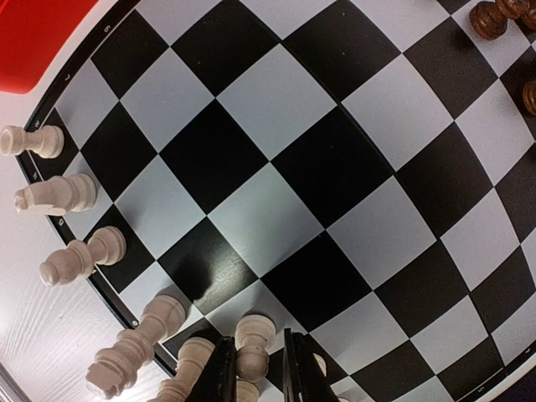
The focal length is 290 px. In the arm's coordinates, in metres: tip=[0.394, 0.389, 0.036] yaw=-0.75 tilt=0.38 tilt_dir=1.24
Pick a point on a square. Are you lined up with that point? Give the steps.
Square: at (276, 100)
Going straight down, the gripper lands at: (260, 348)
Error right in the image ≈ 0.005 m
Error up in the image ≈ 0.087 m
Image right, in the arm's axes = (cos(yaw), sin(yaw)) = (cos(-0.75), sin(-0.75)) = (0.732, -0.682)
Image up, in the arm's axes = (-sin(yaw), cos(yaw)) = (0.682, 0.732)
Move = error right × image right + error up × image up = 0.005 × (0.732, -0.682) + 0.087 × (0.682, 0.732) = (0.063, 0.060) m
Target = tip + move = (0.394, 0.389) + (0.063, 0.060) = (0.457, 0.449) m
Length of the move = √(0.063² + 0.060²) = 0.087 m
Lined up (within 0.02 m)? 0.087 ≥ 0.02, so no
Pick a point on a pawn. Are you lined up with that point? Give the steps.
Pawn: at (71, 263)
Going straight down, the gripper lands at: (260, 348)
Error right in the image ≈ -0.065 m
Error up in the image ≈ 0.031 m
Image right, in the arm's axes = (cos(yaw), sin(yaw)) = (cos(-0.75), sin(-0.75)) = (0.732, -0.682)
Image up, in the arm's axes = (-sin(yaw), cos(yaw)) = (0.682, 0.732)
Move = error right × image right + error up × image up = -0.065 × (0.732, -0.682) + 0.031 × (0.682, 0.732) = (-0.026, 0.067) m
Target = tip + move = (0.394, 0.389) + (-0.026, 0.067) = (0.368, 0.456) m
Length of the move = √((-0.026)² + 0.067²) = 0.072 m
Lined up (within 0.02 m)? 0.072 ≥ 0.02, so no
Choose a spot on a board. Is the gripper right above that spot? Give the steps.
Board: at (313, 165)
Going straight down, the gripper lands at: (260, 348)
Error right in the image ≈ 0.018 m
Error up in the image ≈ 0.063 m
Image right, in the arm's axes = (cos(yaw), sin(yaw)) = (cos(-0.75), sin(-0.75)) = (0.732, -0.682)
Image up, in the arm's axes = (-sin(yaw), cos(yaw)) = (0.682, 0.732)
Move = error right × image right + error up × image up = 0.018 × (0.732, -0.682) + 0.063 × (0.682, 0.732) = (0.056, 0.034) m
Target = tip + move = (0.394, 0.389) + (0.056, 0.034) = (0.450, 0.423) m
Length of the move = √(0.056² + 0.034²) = 0.066 m
Lined up (within 0.02 m)? 0.066 ≥ 0.02, so no
